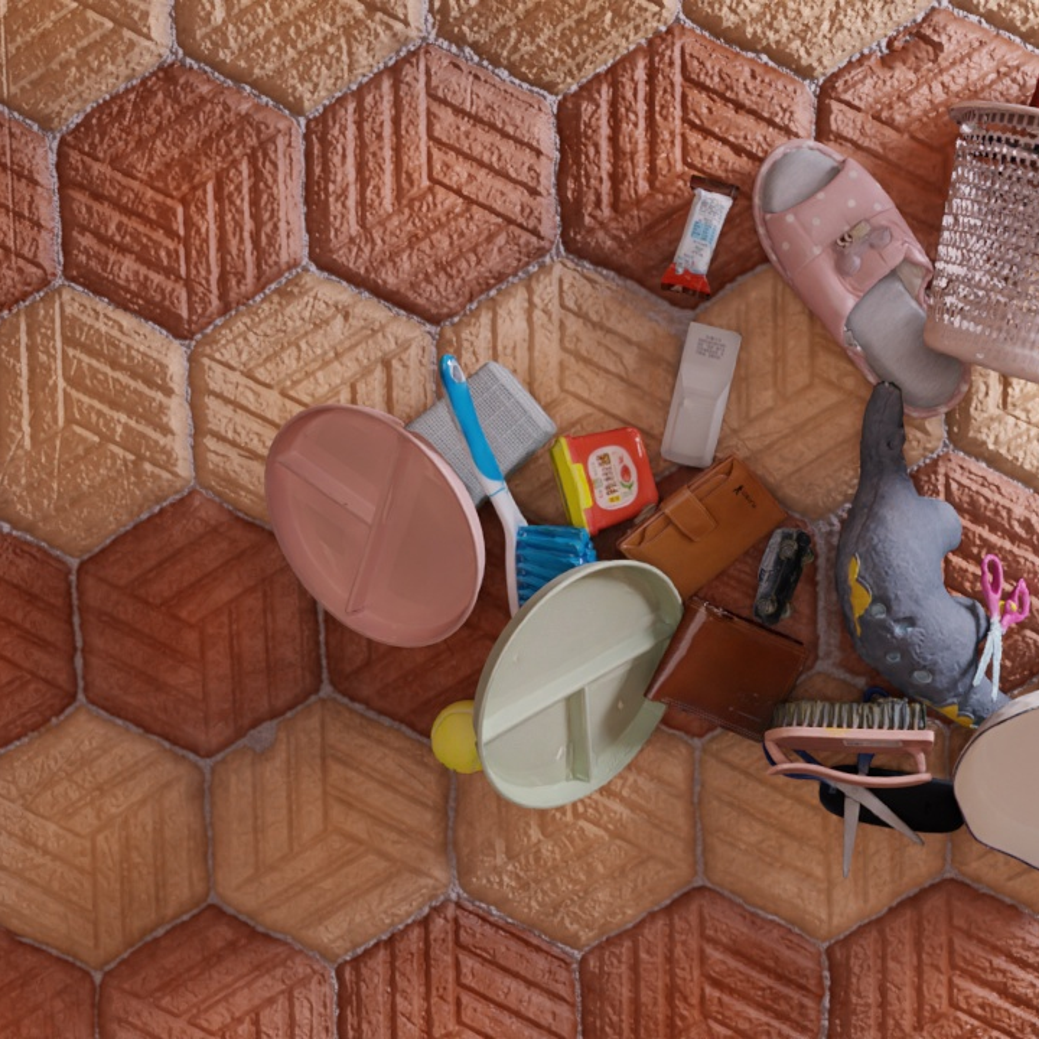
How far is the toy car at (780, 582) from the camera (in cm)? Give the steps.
Edges: (801, 528), (759, 622)
Real size across the view ≈ 9.2 cm
Size in pixels = √((801 − 759)² + (622 − 528)²) = 103 px
Focal length ≈ 1320 px
Distance from the camera = focal length × real size ÷ size in pixels = 1320 × 9.2 ÷ 103 = 117.9 cm
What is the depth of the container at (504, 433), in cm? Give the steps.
Edges: (445, 461), (527, 390)
Real size across the view ≈ 9.5 cm
Size in pixels = √((527 − 445)² + (461 − 390)²) = 108 px
Distance from the camera = focal length × real size ÷ size in pixels = 1320 × 9.5 ÷ 108 = 116.1 cm
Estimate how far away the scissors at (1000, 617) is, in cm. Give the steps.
Edges: (1001, 564), (991, 696)
Real size across the view ≈ 11.4 cm
Size in pixels = √((1001 − 991)² + (696 − 564)²) = 132 px
Distance from the camera = focal length × real size ÷ size in pixels = 1320 × 11.4 ÷ 132 = 114.0 cm
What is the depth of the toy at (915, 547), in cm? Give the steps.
Edges: (875, 385), (974, 725)
Real size across the view ≈ 30.8 cm
Size in pixels = √((974 − 875)² + (725 − 385)²) = 354 px
Distance from the camera = focal length × real size ÷ size in pixels = 1320 × 30.8 ÷ 354 = 114.8 cm
